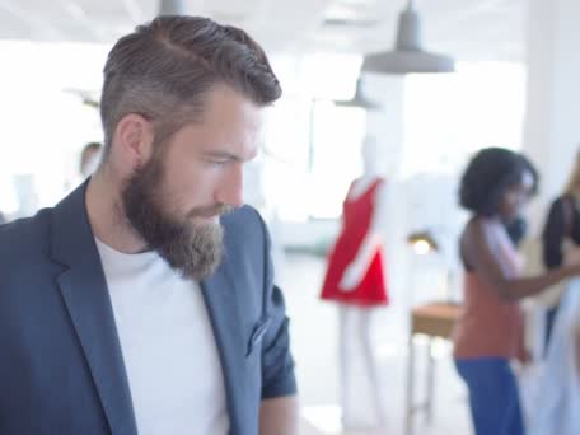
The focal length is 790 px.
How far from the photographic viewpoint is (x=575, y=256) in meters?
3.47

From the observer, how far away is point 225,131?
119 cm

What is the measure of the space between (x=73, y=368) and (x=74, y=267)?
0.15 meters

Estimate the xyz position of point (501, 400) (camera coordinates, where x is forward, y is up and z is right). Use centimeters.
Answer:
(280, -65, 76)

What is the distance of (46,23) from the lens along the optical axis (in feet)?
30.5

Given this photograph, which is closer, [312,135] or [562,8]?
[562,8]

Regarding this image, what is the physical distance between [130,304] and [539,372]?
7.72 feet

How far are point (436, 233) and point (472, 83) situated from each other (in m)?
8.36

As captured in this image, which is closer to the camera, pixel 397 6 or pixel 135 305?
pixel 135 305

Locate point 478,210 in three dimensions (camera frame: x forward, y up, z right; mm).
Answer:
(2929, 26, 705)

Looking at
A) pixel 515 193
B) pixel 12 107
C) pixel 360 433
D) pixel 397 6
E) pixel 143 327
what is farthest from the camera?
pixel 12 107

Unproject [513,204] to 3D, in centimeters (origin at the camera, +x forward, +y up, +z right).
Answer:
(293, 5, 83)

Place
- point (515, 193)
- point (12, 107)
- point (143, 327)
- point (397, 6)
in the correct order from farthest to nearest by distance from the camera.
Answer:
point (12, 107)
point (397, 6)
point (515, 193)
point (143, 327)

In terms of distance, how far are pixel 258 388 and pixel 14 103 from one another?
12226 mm

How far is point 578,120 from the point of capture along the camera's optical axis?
15.1 feet

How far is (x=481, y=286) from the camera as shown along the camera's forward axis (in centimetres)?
286

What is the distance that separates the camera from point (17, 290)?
109cm

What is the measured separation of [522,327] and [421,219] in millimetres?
4424

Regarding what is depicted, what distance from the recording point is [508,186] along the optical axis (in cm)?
291

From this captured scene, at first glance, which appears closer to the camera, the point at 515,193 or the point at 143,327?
the point at 143,327

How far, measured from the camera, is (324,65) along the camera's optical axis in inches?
530

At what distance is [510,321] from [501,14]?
5507 millimetres

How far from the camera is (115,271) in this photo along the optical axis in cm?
122
